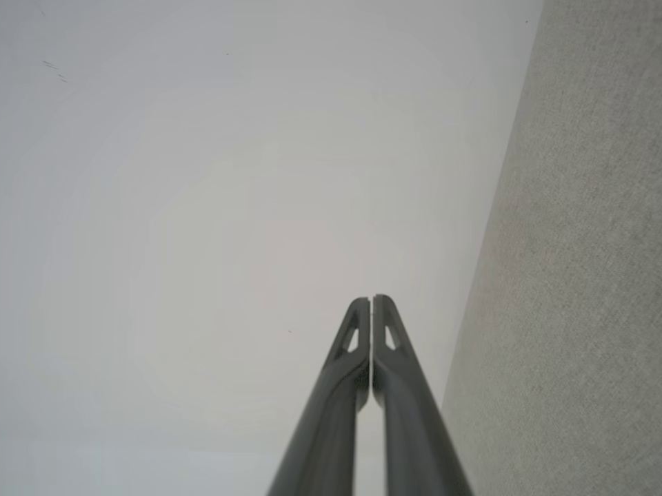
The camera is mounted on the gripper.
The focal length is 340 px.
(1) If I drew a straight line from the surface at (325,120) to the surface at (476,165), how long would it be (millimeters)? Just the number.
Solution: 257
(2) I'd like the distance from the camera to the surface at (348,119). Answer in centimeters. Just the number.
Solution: 52.4
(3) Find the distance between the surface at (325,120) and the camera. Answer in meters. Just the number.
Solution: 0.527
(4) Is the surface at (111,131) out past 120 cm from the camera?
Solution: No.
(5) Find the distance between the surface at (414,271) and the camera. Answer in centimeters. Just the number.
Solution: 64.5
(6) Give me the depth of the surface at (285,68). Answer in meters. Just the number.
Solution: 0.493
